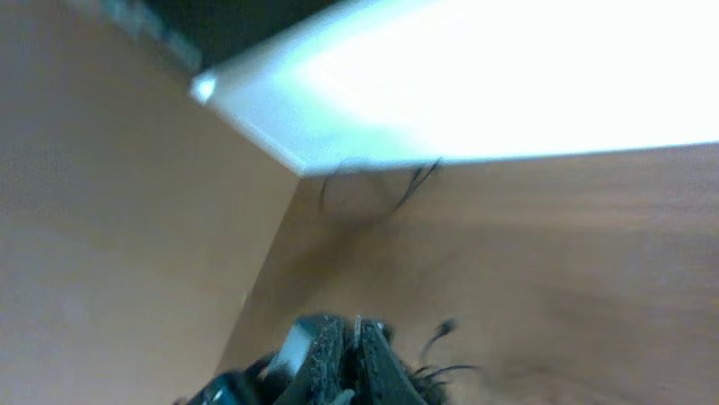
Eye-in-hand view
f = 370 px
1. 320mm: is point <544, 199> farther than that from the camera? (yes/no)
yes
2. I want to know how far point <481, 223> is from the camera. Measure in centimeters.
It's roughly 69.2cm from the lens.
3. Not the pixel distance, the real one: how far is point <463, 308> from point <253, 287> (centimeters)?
Just about 62.8cm.
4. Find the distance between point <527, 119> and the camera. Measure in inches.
Somewhere near 24.6in.
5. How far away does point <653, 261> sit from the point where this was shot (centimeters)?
49.8cm from the camera.
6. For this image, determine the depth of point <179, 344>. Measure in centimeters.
Approximately 89.0cm.
